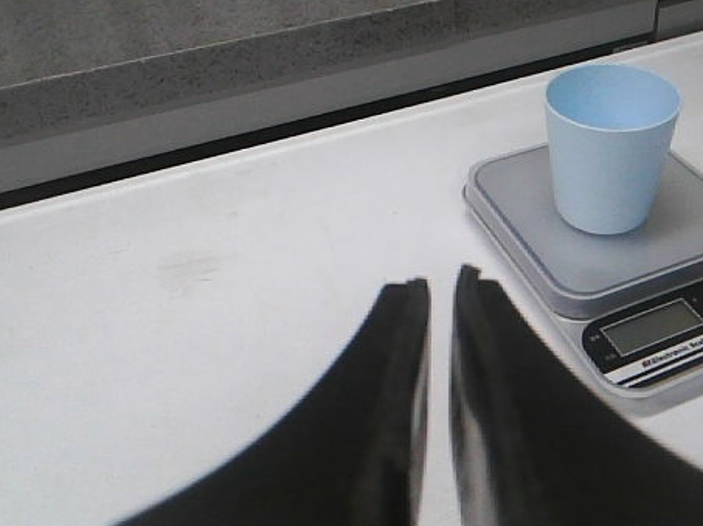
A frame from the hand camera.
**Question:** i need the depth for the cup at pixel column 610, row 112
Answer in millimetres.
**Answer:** It's roughly 460 mm from the lens.

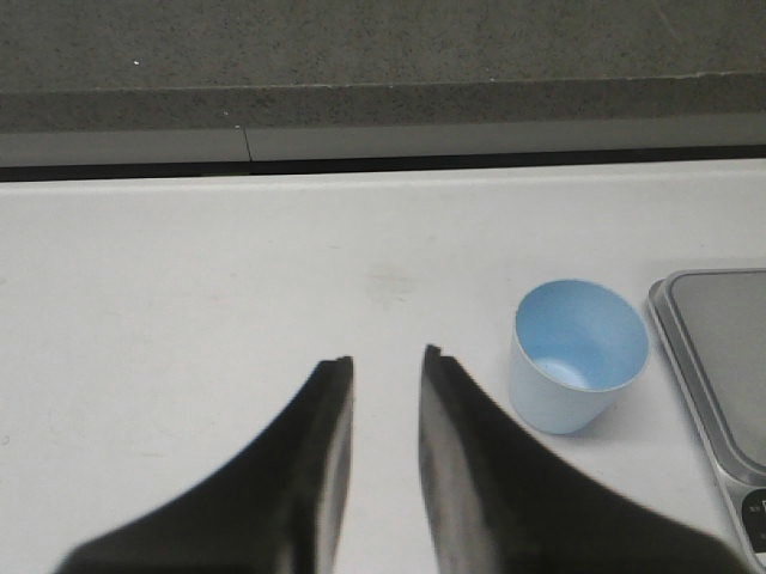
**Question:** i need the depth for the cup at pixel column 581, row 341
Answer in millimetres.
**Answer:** It's roughly 390 mm from the lens.

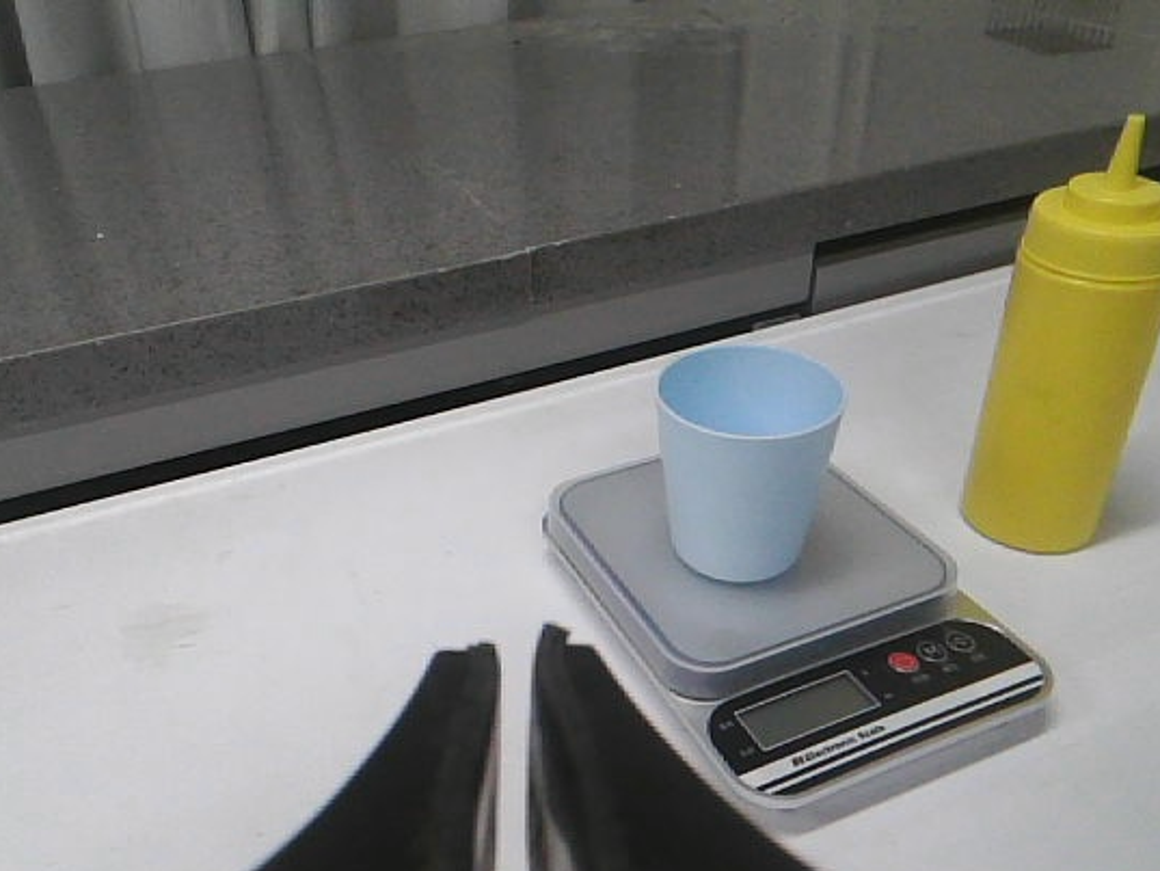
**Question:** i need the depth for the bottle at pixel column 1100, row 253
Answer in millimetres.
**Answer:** It's roughly 444 mm from the lens.

